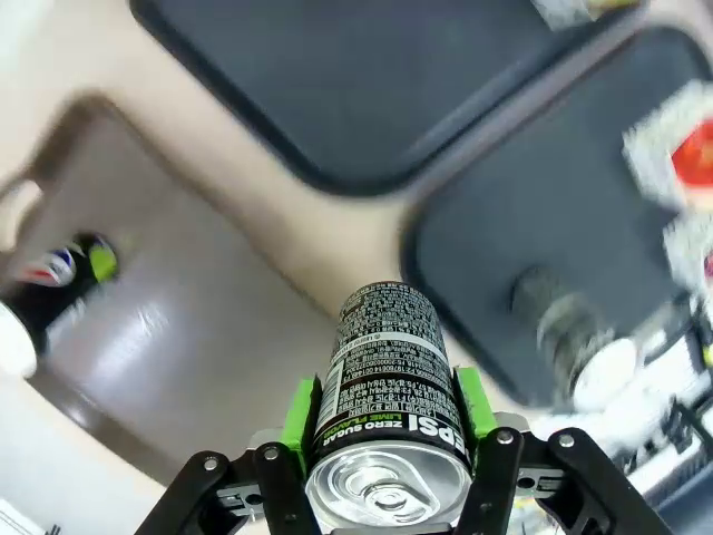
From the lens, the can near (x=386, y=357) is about 125 millimeters away.
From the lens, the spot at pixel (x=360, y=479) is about 98 millimeters away.
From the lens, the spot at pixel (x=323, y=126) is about 239 millimeters away.
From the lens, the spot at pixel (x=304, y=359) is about 318 millimeters away.
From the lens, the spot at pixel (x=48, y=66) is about 194 millimeters away.
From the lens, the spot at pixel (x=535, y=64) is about 226 millimeters away.
